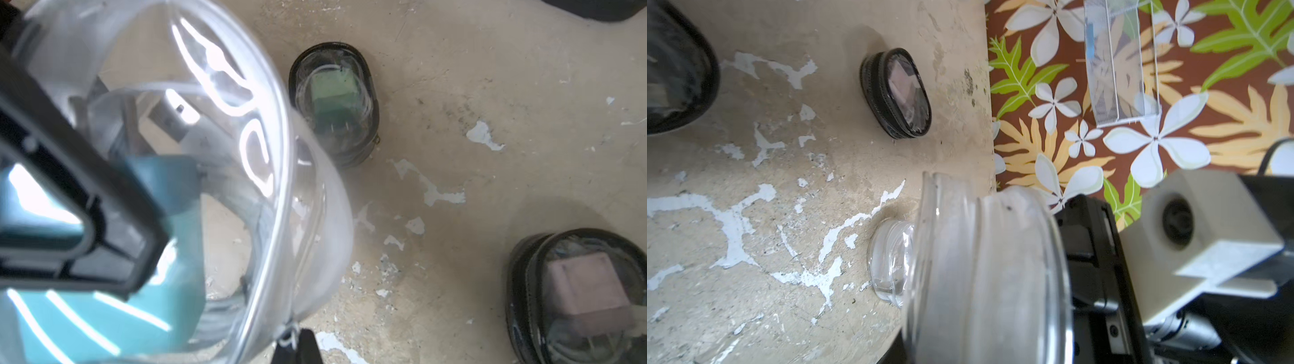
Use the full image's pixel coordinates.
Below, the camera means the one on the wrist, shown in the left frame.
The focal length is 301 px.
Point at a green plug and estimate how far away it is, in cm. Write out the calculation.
Pixel: (334, 109)
Endpoints: (333, 69), (339, 129)
Size in pixels = √((339 − 333)² + (129 − 69)²) = 60 px
Real size ≈ 5.2 cm
Depth = focal length × real size ÷ size in pixels = 301 × 5.2 ÷ 60 = 26.1 cm
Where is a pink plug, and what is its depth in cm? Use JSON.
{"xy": [588, 318], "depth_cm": 19.2}
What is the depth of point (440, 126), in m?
0.275
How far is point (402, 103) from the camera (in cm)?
28.6
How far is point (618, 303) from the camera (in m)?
0.193
